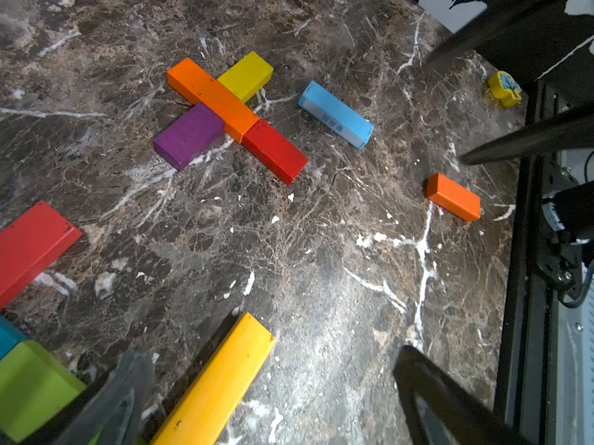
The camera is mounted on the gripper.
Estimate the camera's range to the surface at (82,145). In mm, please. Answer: Approximately 179 mm.
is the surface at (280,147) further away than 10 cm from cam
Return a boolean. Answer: True
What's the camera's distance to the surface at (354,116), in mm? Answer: Close to 287 mm.
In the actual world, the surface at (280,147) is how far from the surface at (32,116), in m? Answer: Somewhere around 0.202 m.
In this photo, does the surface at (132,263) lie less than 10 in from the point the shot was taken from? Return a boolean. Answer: True
